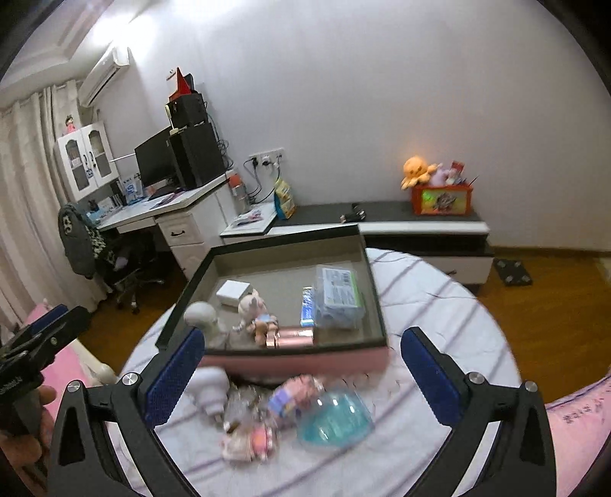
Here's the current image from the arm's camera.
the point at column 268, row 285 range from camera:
396 millimetres
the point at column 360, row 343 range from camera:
208 millimetres
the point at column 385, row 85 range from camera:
932 millimetres
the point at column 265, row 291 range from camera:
387 millimetres
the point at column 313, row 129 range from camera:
1204 millimetres
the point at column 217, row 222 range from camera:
1331 millimetres
